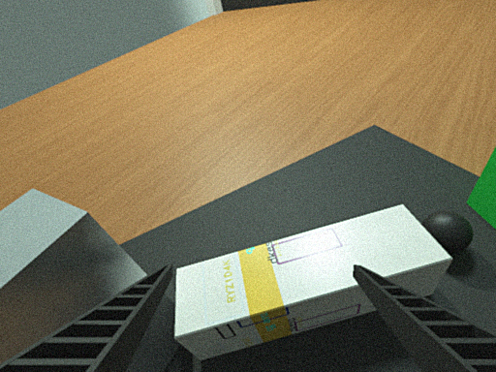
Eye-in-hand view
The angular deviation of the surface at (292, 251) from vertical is 90 degrees.
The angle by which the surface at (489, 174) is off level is 90 degrees.
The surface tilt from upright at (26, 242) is 90 degrees.
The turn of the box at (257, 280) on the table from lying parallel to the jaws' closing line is 10 degrees.
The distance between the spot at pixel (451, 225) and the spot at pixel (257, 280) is 13.6 centimetres.
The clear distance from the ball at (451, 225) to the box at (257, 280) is 1.5 centimetres.
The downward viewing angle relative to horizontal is 41 degrees.
